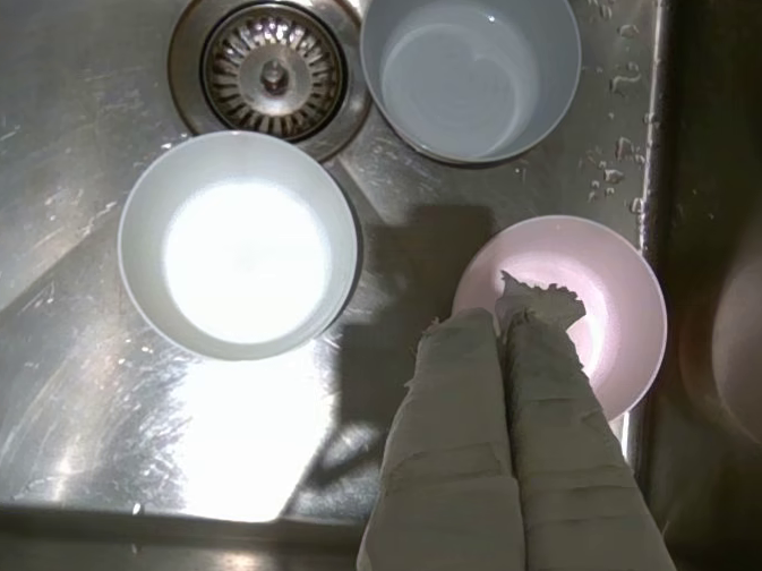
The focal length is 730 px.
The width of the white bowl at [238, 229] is 12.7 cm.
